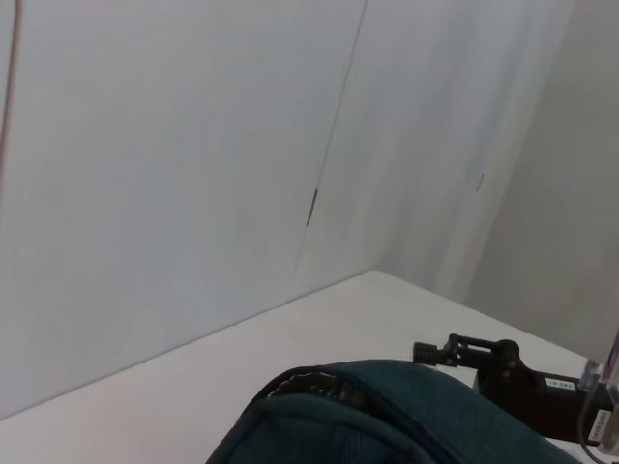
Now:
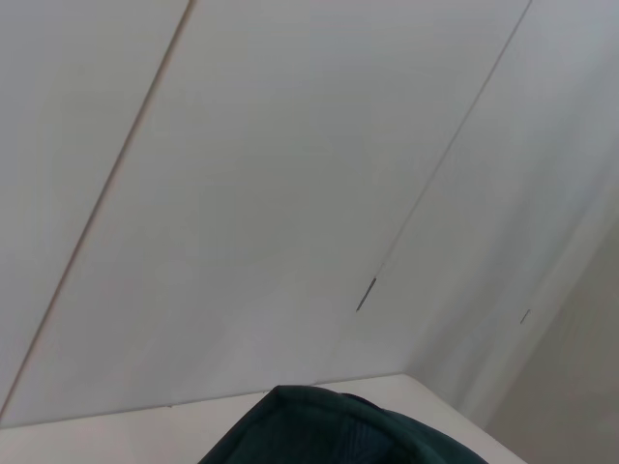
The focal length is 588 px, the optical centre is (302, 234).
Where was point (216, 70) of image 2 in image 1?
[75, 28]
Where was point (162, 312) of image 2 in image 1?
[106, 281]
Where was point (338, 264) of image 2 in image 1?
[274, 187]
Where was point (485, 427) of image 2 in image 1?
[466, 295]
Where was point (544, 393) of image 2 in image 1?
[514, 250]
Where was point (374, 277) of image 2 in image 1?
[316, 190]
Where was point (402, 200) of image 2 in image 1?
[322, 108]
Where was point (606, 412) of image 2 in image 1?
[574, 252]
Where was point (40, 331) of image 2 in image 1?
out of view
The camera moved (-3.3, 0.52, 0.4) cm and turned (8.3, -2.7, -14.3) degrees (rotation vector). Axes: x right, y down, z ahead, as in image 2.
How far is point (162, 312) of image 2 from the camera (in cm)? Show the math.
Same point in image 1: (106, 281)
Lens distortion: small
Without the rotation = (106, 281) rotated by (-8.3, 2.7, 14.3) degrees = (117, 319)
Parallax in x = 117 − 162 = -45 px
Pixels from centre = 117 − 302 = -185 px
Depth = (focal length × move right − pixels from centre × move ahead) / parallax = (588 × (-3.3) − (-185) × 0.4) / (-45) = (-1940.4 − (-74)) / (-45) = -1866.4 / (-45) = 41.5 cm
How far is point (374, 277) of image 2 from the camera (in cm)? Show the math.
Same point in image 1: (316, 190)
Lens distortion: small
Without the rotation = (316, 190) rotated by (-8.3, 2.7, 14.3) degrees = (343, 283)
Parallax in x = 343 − 374 = -31 px
Pixels from centre = 343 − 302 = 41 px
Depth = (focal length × move right − pixels from centre × move ahead) / parallax = (588 × (-3.3) − 41 × 0.4) / (-31) = (-1940.4 − 16.4) / (-31) = -1956.8 / (-31) = 63.1 cm
